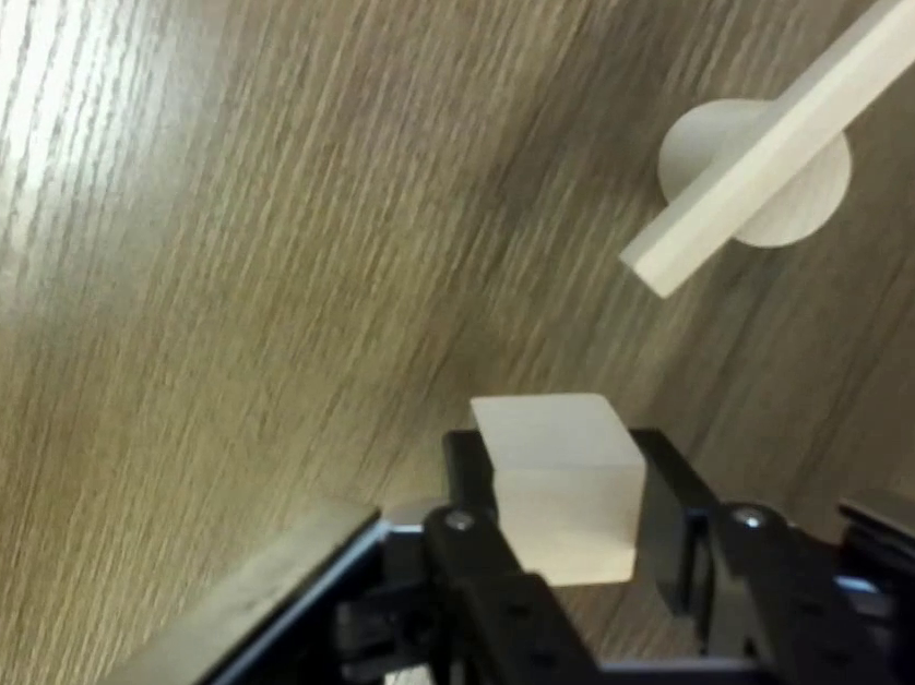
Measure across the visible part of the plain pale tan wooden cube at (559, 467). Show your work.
True size ≈ 4.2 cm
Endpoints: (556, 394), (566, 586)
Size in pixels = √((566 - 556)² + (586 - 394)²) = 192 px
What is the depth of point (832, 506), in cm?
22.7
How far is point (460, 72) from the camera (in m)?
0.180
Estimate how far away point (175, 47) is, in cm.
17.3
